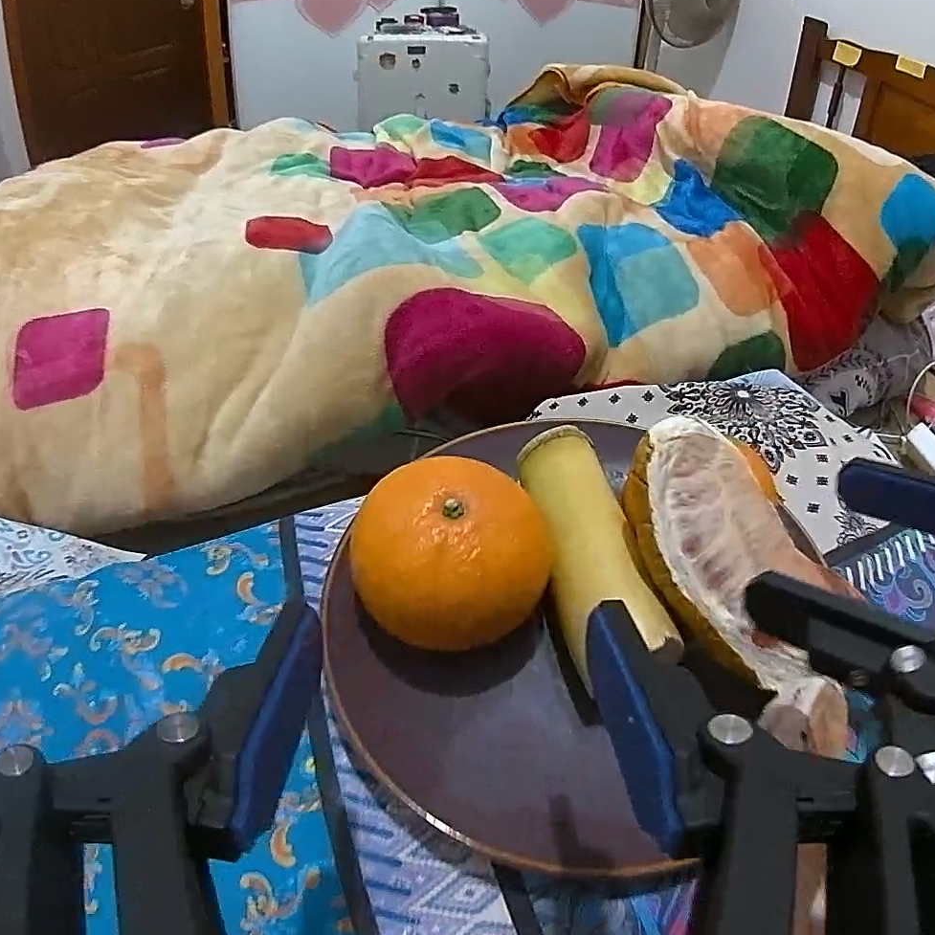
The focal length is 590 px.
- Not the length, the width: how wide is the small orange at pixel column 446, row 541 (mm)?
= 64
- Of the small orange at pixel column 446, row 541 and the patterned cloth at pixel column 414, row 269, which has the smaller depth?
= small orange
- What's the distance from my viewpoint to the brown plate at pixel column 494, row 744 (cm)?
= 17.7
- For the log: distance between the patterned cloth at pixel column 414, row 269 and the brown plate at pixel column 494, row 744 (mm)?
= 325
